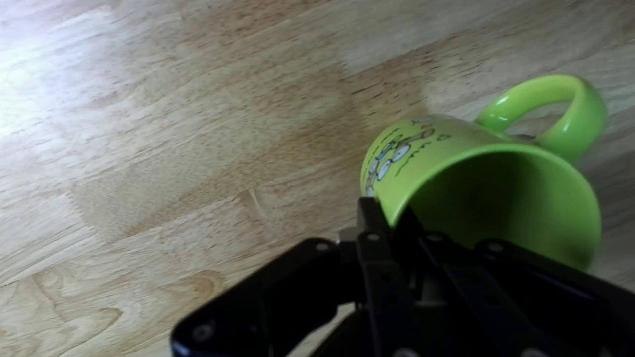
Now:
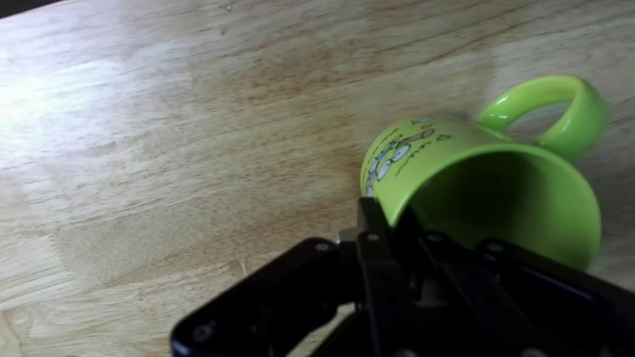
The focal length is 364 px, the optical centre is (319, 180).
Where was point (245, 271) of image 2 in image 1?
[256, 201]
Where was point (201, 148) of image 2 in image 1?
[199, 85]
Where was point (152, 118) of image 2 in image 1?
[148, 63]
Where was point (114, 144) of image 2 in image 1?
[116, 93]
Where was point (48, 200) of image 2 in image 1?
[61, 158]
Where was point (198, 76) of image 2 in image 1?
[186, 14]
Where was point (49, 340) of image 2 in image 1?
[81, 297]
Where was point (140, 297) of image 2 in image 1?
[161, 241]
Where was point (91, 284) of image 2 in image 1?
[113, 235]
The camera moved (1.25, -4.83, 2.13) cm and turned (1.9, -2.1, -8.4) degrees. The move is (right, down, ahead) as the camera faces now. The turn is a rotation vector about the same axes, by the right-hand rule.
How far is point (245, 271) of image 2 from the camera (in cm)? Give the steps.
In image 1: (256, 201)
Lens distortion: small
Corrected for the turn = (256, 201) rotated by (-1.9, 2.1, 8.4) degrees = (266, 205)
Shift in y = 205 - 271 = -66 px
Pixels from centre = 205 - 180 = 25 px
Depth = (focal length · move down - pixels from centre · move ahead) / shift = (364 · (-4.83) - 25 · 2.13) / (-66) = (-1758.12 - 53.25) / (-66) = -1811.37 / (-66) = 27.4 cm
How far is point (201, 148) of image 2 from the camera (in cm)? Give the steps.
In image 1: (199, 85)
Lens distortion: small
Corrected for the turn = (199, 85) rotated by (-1.9, 2.1, 8.4) degrees = (228, 84)
Shift in y = 84 - 148 = -64 px
Pixels from centre = 84 - 180 = -96 px
Depth = (focal length · move down - pixels from centre · move ahead) / shift = (364 · (-4.83) - (-96) · 2.13) / (-64) = (-1758.12 - (-204.48)) / (-64) = -1553.64 / (-64) = 24.3 cm
